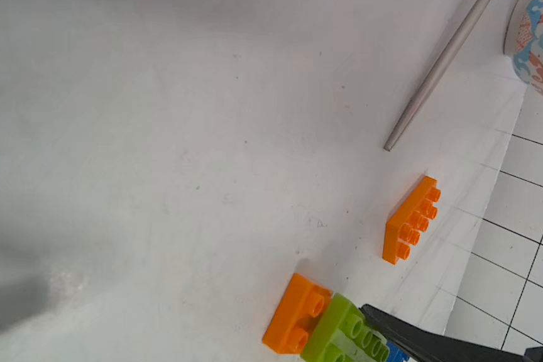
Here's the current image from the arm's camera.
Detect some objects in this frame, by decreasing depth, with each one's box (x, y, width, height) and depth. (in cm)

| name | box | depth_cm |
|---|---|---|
| orange toy block | [382, 176, 59, 89] | 28.7 |
| orange toy block | [262, 273, 70, 81] | 19.0 |

